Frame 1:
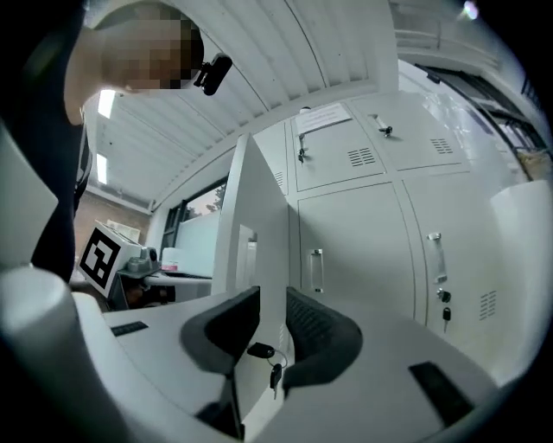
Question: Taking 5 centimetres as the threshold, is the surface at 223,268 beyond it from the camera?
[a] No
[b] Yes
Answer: [b]

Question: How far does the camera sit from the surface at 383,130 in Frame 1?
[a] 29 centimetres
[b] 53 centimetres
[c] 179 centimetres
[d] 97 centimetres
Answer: [a]

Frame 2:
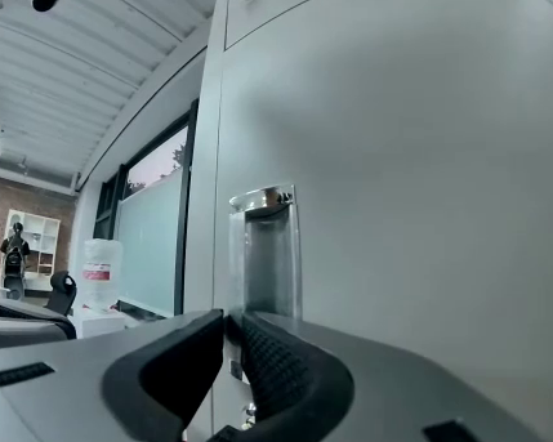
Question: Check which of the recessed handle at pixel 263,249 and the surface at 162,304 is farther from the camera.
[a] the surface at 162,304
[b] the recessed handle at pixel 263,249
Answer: [a]

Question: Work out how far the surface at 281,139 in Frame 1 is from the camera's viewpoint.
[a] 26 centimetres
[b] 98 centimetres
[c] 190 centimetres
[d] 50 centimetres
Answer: [d]

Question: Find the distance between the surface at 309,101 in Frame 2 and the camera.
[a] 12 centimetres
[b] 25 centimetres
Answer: [a]

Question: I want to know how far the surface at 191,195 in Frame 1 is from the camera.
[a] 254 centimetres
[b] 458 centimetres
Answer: [a]

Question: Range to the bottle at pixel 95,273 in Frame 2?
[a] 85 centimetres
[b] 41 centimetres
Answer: [a]

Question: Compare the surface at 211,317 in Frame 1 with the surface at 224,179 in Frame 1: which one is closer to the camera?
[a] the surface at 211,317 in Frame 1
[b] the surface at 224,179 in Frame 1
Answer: [a]

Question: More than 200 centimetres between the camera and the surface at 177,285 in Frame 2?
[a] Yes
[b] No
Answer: [b]

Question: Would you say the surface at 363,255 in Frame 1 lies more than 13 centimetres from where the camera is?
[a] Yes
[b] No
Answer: [a]

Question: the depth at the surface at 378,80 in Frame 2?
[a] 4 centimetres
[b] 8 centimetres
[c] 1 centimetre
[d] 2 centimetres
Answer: [b]

